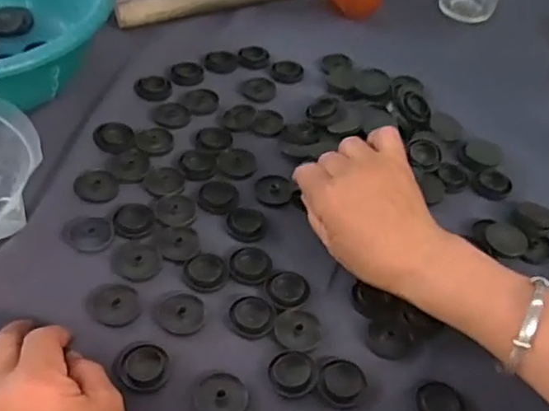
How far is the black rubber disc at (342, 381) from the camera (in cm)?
39.4
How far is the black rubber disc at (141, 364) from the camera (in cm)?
39.1
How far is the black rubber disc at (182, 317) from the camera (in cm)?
41.5
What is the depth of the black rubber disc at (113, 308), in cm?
41.7
